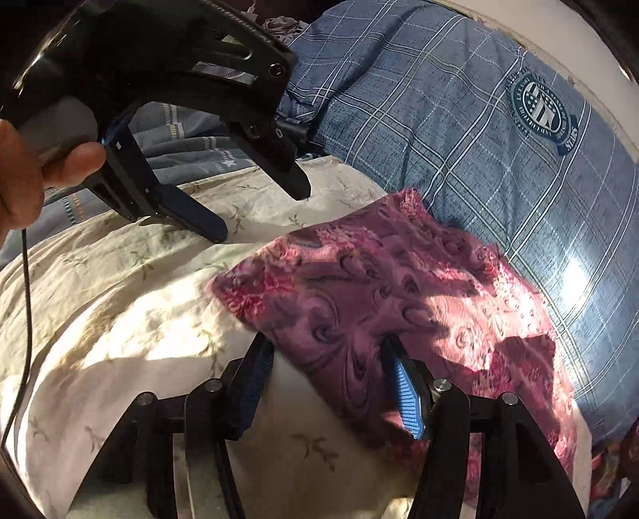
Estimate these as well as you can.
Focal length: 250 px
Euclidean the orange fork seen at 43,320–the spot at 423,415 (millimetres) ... Orange fork not visible
cream leaf-print sheet visible ... True
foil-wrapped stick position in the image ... No foil-wrapped stick visible
